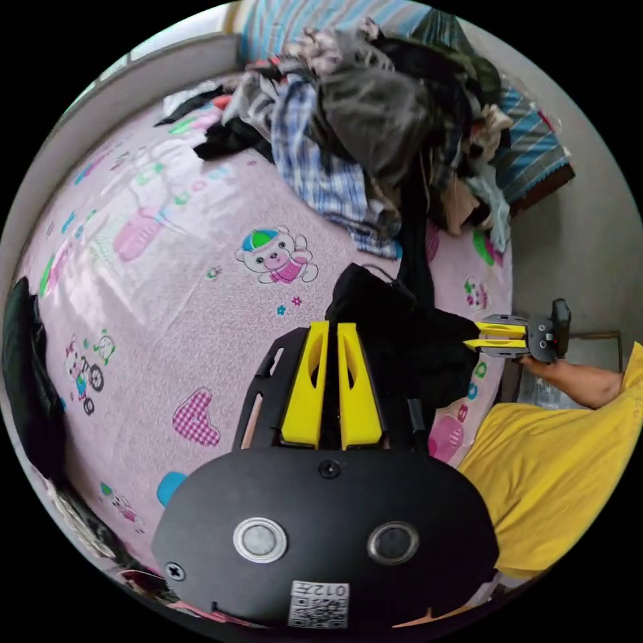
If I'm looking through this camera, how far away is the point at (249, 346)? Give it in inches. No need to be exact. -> About 13 inches
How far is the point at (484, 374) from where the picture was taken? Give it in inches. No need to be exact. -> About 17 inches
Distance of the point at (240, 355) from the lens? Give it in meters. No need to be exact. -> About 0.31 meters
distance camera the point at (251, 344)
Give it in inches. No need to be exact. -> About 13 inches
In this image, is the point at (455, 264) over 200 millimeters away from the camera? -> Yep
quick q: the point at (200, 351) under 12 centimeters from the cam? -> Nope
